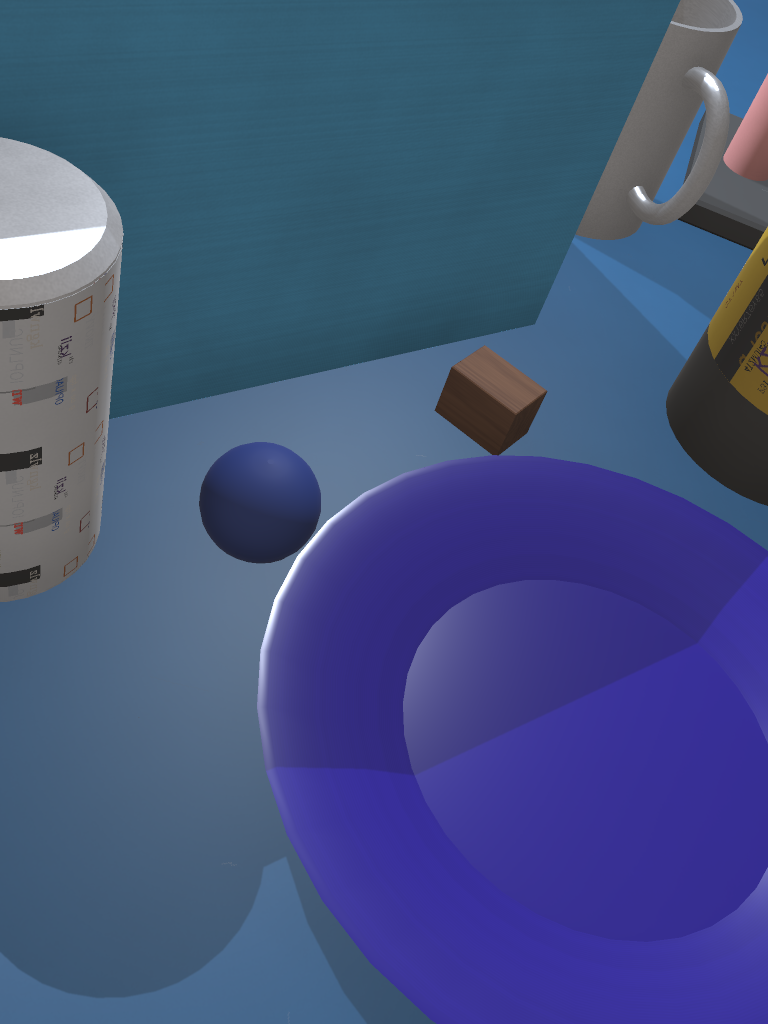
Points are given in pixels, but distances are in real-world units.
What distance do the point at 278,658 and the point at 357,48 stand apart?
184 millimetres

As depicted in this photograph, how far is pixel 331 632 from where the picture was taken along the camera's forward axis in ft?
1.092

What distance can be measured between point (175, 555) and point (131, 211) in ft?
0.360

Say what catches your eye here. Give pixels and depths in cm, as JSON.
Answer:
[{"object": "plate", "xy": [531, 743], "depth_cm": 33.5}, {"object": "ball", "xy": [260, 502], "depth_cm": 33.1}]

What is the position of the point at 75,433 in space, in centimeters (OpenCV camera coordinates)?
(-8.2, -2.1, 28.6)

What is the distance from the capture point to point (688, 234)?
575 mm

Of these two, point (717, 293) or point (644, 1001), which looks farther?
point (717, 293)

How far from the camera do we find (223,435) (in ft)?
1.294

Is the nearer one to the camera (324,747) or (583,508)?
(324,747)

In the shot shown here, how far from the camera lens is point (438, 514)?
0.376 m

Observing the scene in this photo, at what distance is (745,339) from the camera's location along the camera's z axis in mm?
415

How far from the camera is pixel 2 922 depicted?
0.267 metres

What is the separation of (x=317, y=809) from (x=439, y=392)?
0.202m

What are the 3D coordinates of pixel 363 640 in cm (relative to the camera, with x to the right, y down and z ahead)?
(-0.6, 4.1, 33.7)

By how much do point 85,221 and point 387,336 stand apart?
0.191m

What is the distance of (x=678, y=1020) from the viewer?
0.281m

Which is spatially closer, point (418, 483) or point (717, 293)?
point (418, 483)

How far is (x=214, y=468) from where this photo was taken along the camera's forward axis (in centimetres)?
34.1
